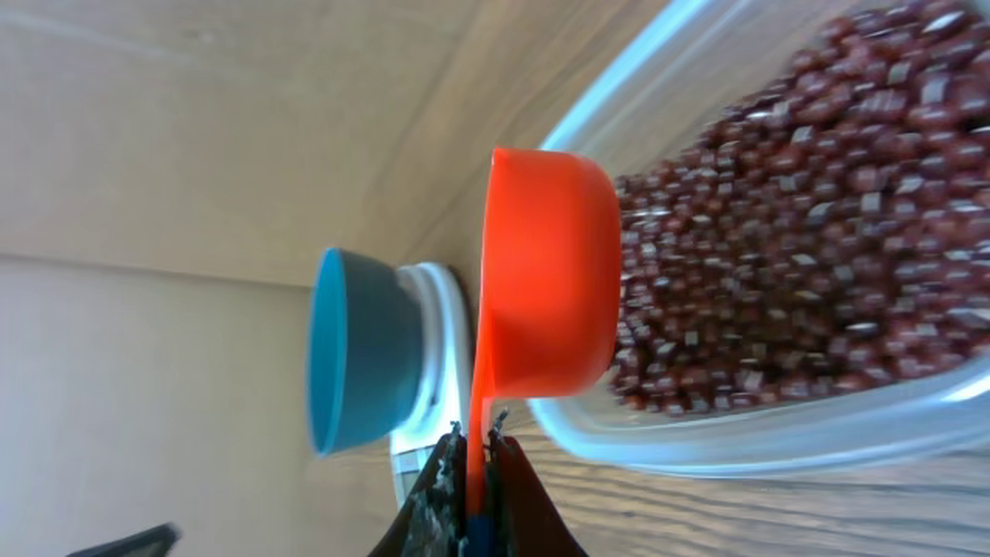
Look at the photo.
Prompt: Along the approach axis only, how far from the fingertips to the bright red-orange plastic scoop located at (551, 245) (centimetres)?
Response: 2.2 centimeters

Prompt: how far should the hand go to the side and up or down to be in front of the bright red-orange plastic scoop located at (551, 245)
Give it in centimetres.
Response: 1.2 centimeters to the right, 3.5 centimeters up

